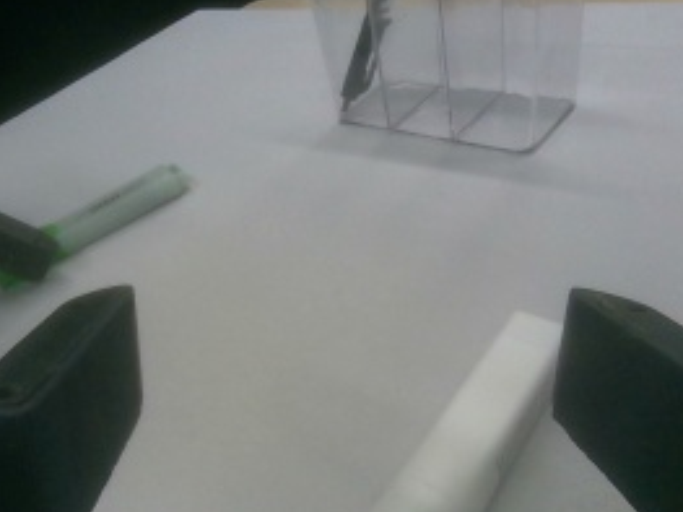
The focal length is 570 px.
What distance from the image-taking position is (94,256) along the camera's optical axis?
0.994 ft

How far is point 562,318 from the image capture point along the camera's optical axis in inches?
8.27

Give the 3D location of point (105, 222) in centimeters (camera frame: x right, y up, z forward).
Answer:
(-13.4, 1.9, 31.2)

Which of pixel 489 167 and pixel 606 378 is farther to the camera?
pixel 489 167

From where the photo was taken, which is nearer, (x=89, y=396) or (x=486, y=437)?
(x=89, y=396)

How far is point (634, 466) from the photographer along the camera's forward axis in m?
0.08

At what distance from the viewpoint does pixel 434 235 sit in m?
0.26

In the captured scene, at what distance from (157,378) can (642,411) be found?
0.617 feet

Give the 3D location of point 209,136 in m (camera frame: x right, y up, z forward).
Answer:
(-0.092, 0.082, 0.387)

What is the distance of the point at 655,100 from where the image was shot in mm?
309

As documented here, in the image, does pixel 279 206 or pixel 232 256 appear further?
pixel 279 206

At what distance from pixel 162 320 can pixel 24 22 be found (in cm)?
86.3

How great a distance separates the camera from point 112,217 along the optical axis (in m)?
0.31

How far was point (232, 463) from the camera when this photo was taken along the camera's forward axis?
0.19 m

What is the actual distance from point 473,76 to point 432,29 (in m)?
0.03

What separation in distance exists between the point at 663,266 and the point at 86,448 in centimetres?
21.4

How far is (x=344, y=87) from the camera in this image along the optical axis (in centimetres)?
34.0

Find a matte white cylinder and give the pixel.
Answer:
[466,461]
